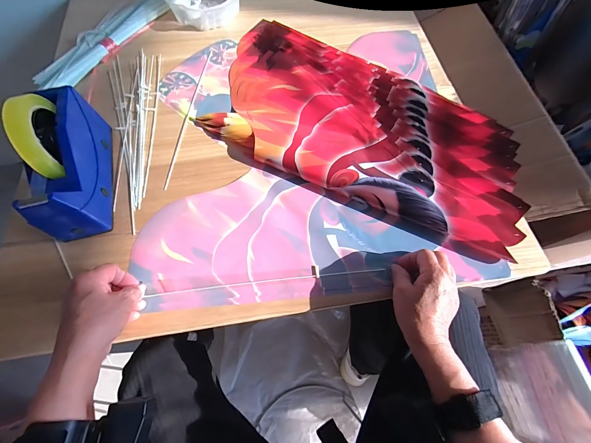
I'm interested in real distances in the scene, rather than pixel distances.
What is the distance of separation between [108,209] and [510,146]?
0.627m

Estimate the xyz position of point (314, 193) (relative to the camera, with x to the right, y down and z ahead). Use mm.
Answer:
(30, -44, 430)

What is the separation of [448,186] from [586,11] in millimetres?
607

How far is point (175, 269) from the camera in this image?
37.6 centimetres

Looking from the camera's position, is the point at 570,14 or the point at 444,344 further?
the point at 570,14

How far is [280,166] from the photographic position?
0.433 m

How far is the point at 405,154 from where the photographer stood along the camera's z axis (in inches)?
16.83

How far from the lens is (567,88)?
2.116 ft

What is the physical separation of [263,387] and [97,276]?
2.076 ft

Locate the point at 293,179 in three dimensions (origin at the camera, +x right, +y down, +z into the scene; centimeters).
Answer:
(-0.2, -6.8, 43.6)

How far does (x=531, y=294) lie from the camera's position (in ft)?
1.585

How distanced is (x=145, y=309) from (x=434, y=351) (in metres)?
0.350

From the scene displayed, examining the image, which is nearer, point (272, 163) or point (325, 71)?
point (272, 163)

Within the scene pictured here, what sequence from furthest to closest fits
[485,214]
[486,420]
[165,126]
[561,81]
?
[561,81] → [165,126] → [485,214] → [486,420]

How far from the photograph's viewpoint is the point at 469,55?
1.968 feet

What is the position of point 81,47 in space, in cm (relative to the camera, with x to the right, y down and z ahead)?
(-41.7, -34.0, 53.1)

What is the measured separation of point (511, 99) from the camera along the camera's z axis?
557 mm

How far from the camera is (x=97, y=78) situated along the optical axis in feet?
1.695

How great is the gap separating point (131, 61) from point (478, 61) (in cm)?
72.3

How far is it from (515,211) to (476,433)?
0.284 meters

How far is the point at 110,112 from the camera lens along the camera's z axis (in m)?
0.483

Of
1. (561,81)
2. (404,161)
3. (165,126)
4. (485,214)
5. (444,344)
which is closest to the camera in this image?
(444,344)

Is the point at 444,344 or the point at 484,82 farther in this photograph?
the point at 484,82
